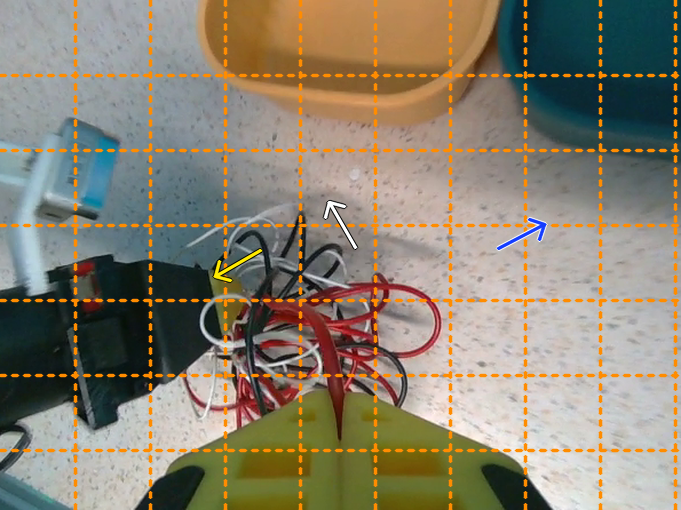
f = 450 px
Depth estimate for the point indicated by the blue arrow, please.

25.3 cm.

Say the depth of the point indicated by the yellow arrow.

23.0 cm.

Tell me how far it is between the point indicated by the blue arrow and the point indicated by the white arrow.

12.9 cm.

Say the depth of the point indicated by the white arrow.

29.0 cm.

